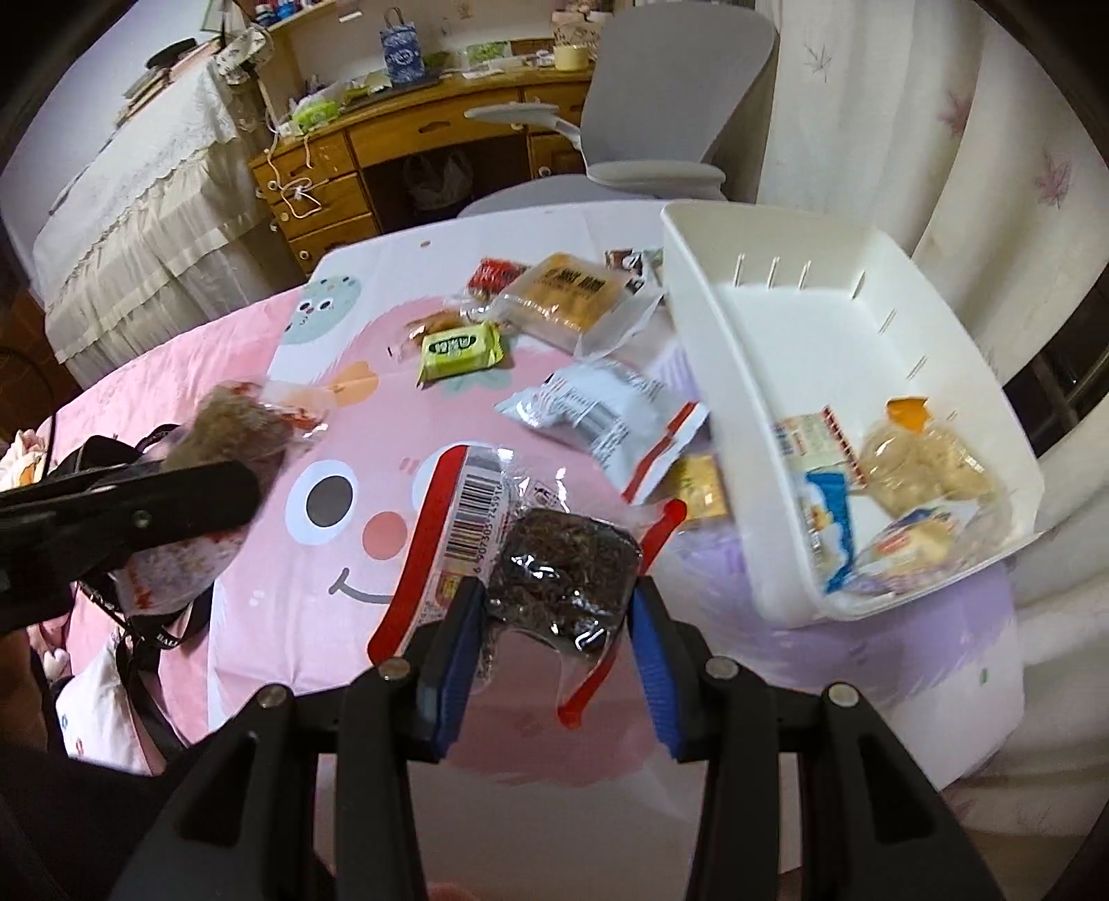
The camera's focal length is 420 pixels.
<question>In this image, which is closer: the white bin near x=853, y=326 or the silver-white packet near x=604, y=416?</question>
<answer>the silver-white packet</answer>
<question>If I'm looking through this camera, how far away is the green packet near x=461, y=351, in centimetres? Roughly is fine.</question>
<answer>31 cm</answer>
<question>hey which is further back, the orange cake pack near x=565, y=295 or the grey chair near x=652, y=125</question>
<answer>the grey chair</answer>
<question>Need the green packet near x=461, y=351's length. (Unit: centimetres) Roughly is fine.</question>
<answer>7 cm</answer>
